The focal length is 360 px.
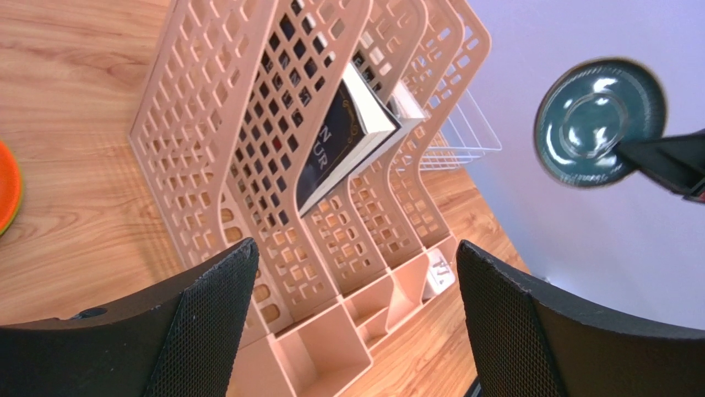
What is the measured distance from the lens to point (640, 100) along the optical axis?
380 mm

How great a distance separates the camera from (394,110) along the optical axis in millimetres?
347

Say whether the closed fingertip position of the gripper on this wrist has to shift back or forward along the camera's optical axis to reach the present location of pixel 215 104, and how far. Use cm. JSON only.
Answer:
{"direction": "forward", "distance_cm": 10.8}

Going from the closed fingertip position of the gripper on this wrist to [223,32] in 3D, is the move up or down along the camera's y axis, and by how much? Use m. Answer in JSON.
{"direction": "up", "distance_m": 0.131}

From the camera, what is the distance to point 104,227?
1.045ft

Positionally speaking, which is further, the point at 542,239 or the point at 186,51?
the point at 542,239

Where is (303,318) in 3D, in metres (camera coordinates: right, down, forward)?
(-0.056, 0.121, 0.372)

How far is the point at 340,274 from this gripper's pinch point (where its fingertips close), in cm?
30.3

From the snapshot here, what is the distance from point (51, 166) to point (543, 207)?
85.5 centimetres

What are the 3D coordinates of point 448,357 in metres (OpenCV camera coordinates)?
(0.132, 0.225, 0.517)

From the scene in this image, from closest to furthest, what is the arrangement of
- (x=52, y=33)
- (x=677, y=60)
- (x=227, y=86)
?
1. (x=227, y=86)
2. (x=52, y=33)
3. (x=677, y=60)

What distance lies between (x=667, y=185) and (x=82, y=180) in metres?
0.586

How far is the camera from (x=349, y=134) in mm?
287

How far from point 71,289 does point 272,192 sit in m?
0.183

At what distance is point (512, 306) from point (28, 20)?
0.513 metres

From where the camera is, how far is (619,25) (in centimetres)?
67.8

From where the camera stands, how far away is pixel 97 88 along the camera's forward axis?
1.237 feet

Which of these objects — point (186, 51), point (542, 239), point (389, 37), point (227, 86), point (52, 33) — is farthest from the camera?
point (542, 239)

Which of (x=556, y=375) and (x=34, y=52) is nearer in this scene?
(x=556, y=375)

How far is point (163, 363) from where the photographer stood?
3.04 inches

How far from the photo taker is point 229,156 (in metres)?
0.259

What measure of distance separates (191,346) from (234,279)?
0.032 metres

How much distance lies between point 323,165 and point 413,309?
9.62 inches

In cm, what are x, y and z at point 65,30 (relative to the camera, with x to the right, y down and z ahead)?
(-31.8, -18.6, 38.6)

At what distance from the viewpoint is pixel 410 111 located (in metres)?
0.356

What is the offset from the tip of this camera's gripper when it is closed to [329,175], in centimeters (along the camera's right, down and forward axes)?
(-2.5, -4.3, 17.3)

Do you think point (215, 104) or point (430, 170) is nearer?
point (215, 104)
